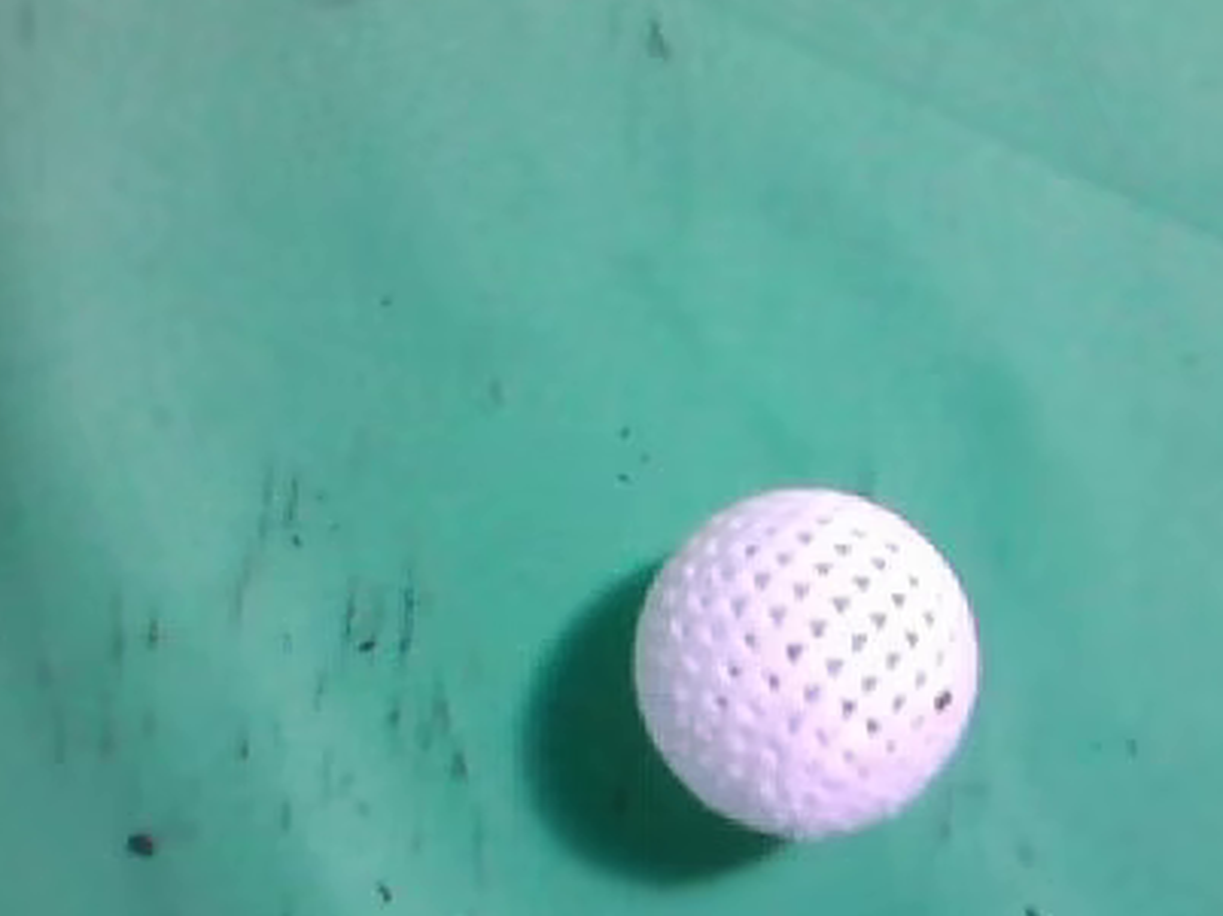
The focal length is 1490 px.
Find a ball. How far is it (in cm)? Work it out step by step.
Pixel: (807, 655)
Opposite edges: (687, 783), (928, 542)
Apparent size = sqrt((928 - 687)^2 + (783 - 542)^2) = 341 px
Actual size: about 3.9 cm
Distance = focal length * actual size / apparent size = 1490 * 3.9 / 341 = 17.0 cm
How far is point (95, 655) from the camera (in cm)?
19.7
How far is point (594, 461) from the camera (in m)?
0.20
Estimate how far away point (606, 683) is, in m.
0.20
